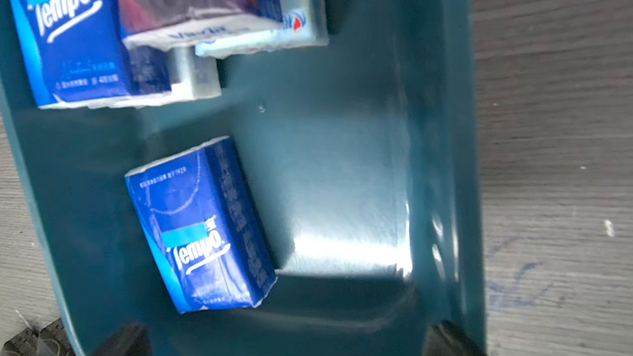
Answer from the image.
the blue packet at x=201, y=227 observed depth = 15.3cm.
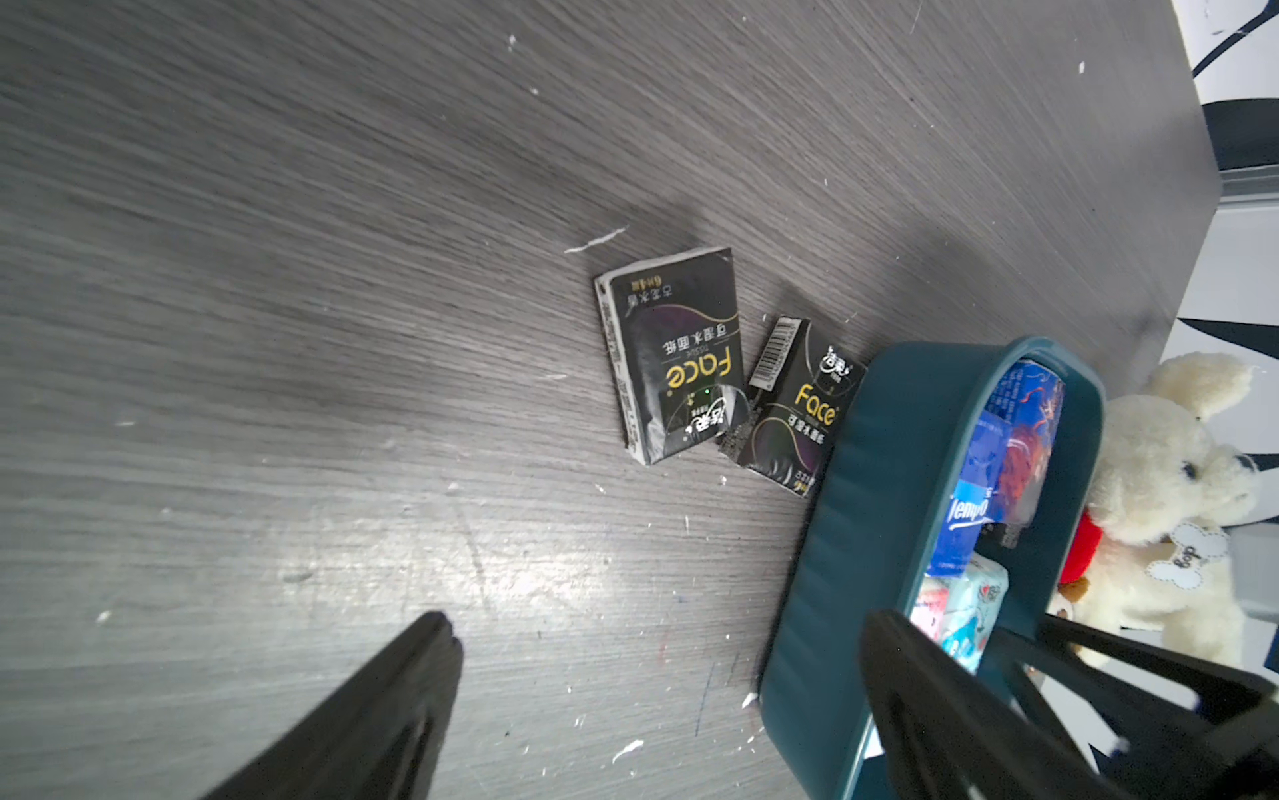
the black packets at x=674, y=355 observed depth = 15.0cm.
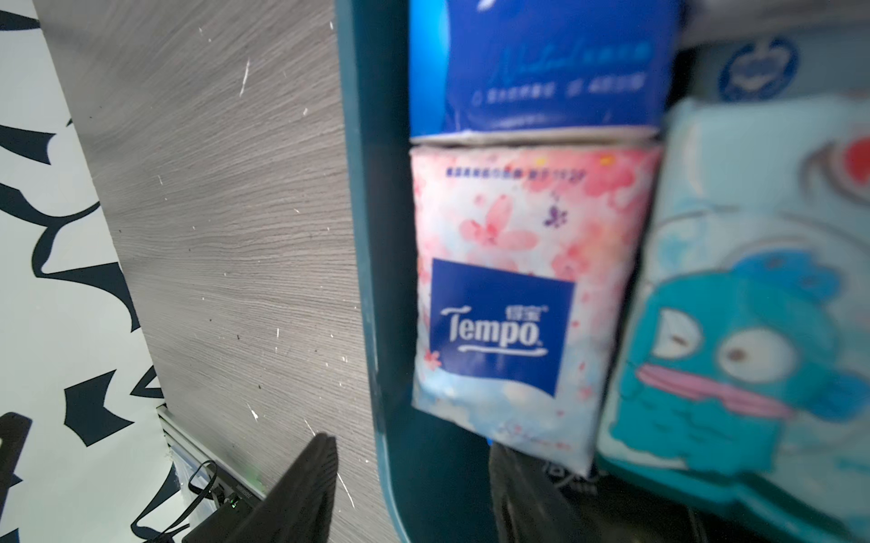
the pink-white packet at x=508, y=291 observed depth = 7.0cm.
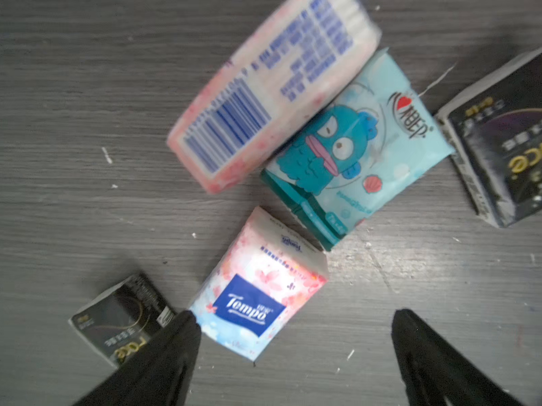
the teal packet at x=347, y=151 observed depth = 9.8cm.
